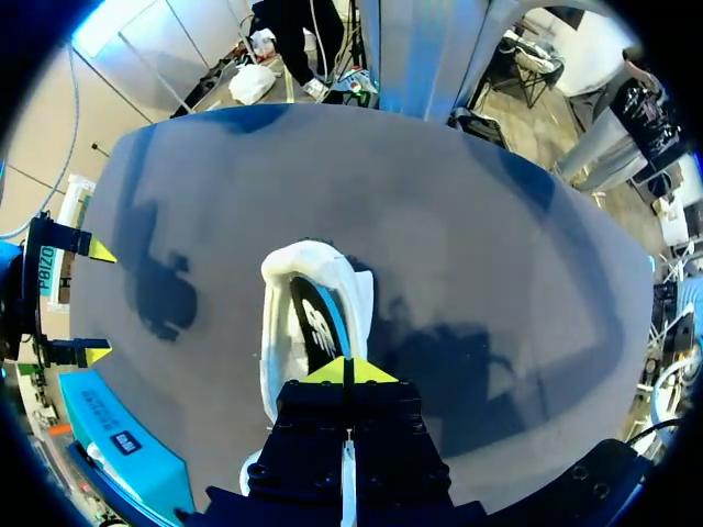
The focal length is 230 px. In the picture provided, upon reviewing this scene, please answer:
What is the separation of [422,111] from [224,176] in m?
0.559

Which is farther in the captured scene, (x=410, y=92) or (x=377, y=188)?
(x=410, y=92)

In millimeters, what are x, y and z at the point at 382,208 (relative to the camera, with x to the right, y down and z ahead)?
(37, -69, 257)

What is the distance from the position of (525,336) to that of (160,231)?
55.0 centimetres

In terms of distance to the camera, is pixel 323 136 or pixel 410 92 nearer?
pixel 323 136

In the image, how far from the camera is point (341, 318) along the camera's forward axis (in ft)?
0.448

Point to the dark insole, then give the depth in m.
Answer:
(311,329), 0.178 m

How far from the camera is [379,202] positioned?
0.848 ft

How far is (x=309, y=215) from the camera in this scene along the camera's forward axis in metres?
0.263

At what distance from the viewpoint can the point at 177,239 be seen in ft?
0.905

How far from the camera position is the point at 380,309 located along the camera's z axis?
0.790 feet

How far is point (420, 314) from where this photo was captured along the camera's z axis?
0.237m

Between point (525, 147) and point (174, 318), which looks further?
point (525, 147)

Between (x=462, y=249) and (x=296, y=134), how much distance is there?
0.268 metres

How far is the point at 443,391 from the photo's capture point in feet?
0.724

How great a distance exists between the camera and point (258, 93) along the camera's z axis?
1.203 m

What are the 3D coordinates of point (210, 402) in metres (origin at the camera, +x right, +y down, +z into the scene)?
(-0.191, 0.183, 0.237)

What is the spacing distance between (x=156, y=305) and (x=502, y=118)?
1938mm
